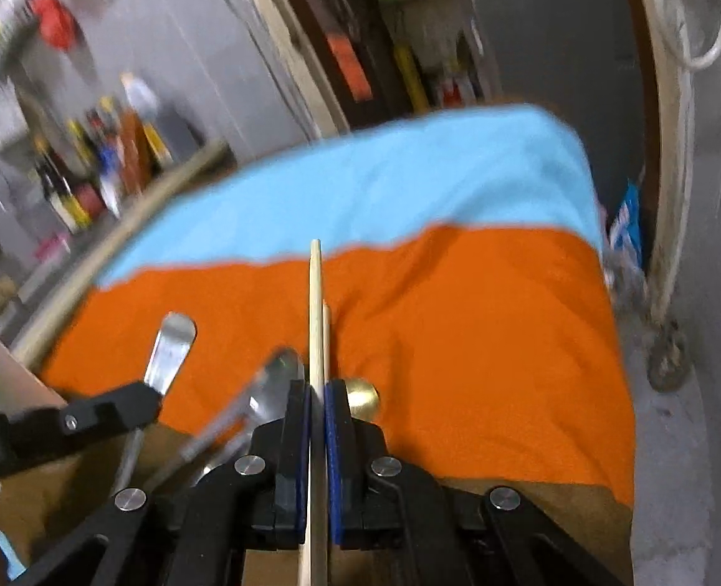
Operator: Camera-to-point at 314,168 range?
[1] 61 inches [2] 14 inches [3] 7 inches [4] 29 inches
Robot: [2] 14 inches
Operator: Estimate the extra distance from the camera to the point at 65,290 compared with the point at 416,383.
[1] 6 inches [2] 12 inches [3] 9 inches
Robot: [2] 12 inches
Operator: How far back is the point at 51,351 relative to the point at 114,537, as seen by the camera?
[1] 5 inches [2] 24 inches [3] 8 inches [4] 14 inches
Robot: [4] 14 inches
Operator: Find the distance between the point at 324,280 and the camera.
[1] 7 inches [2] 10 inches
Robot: [2] 10 inches
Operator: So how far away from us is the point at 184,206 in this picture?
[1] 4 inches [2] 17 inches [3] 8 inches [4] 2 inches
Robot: [2] 17 inches
